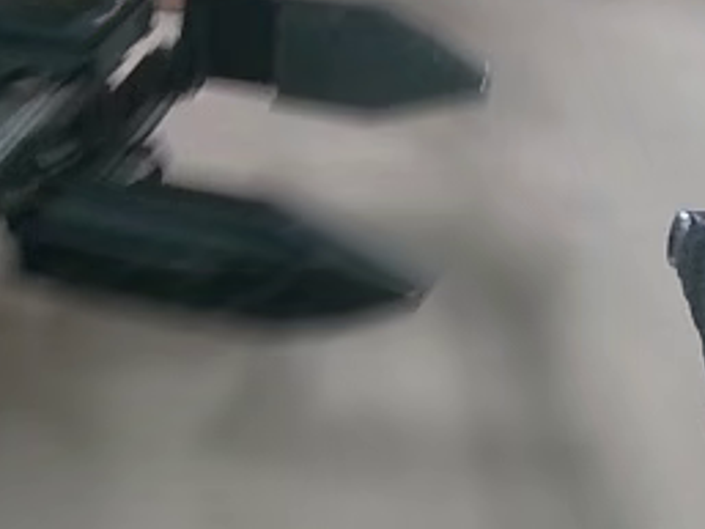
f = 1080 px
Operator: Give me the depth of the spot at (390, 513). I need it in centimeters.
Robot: That's 21.7 cm.
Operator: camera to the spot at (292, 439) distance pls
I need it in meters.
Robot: Depth: 0.231 m.
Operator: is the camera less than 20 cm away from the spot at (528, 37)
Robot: No
